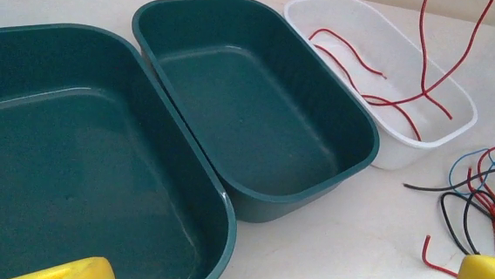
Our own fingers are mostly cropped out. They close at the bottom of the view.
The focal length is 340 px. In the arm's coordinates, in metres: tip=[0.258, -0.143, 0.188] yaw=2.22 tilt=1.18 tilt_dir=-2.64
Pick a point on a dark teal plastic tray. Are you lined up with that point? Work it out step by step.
Dark teal plastic tray: at (280, 129)
Going straight down, the gripper lands: below the picture
Gap right in the picture: about 0.054 m
Gap up in the picture: about 0.218 m
Picture right, in the arm's axes = (cos(yaw), sin(yaw)) = (cos(2.22), sin(2.22)) = (-0.605, 0.797)
Picture up, in the arm's axes = (-sin(yaw), cos(yaw)) = (-0.797, -0.605)
Move = gap right * picture right + gap up * picture up = 0.054 * (-0.605, 0.797) + 0.218 * (-0.797, -0.605) = (-0.206, -0.089) m
New position = tip + move = (0.258, -0.143) + (-0.206, -0.089) = (0.052, -0.232) m
Length of the move = sqrt((-0.206)^2 + (-0.089)^2) = 0.224 m
Lined up (within 0.02 m)? 0.224 >= 0.02, so no
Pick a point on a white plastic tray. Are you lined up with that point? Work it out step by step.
White plastic tray: at (382, 46)
Going straight down, the gripper lands: below the picture
Gap right in the picture: about 0.192 m
Gap up in the picture: about 0.382 m
Picture right, in the arm's axes = (cos(yaw), sin(yaw)) = (cos(2.22), sin(2.22)) = (-0.605, 0.797)
Picture up, in the arm's axes = (-sin(yaw), cos(yaw)) = (-0.797, -0.605)
Move = gap right * picture right + gap up * picture up = 0.192 * (-0.605, 0.797) + 0.382 * (-0.797, -0.605) = (-0.421, -0.078) m
New position = tip + move = (0.258, -0.143) + (-0.421, -0.078) = (-0.163, -0.221) m
Length of the move = sqrt((-0.421)^2 + (-0.078)^2) = 0.428 m
Lined up (within 0.02 m)? 0.428 >= 0.02, so no
